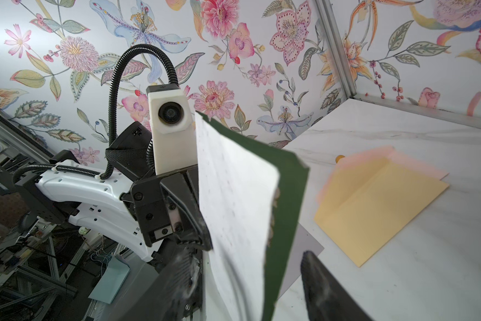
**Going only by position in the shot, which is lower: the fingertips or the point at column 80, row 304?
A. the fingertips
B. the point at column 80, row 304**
B

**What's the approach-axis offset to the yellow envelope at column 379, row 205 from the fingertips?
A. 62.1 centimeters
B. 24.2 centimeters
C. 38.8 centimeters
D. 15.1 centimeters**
B

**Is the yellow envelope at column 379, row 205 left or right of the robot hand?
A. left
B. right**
B

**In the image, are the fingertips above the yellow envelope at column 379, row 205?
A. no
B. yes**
A

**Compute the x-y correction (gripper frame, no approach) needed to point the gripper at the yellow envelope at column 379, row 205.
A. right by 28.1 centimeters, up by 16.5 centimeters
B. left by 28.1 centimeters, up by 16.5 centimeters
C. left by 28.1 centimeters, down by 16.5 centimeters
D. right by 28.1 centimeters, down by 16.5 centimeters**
D

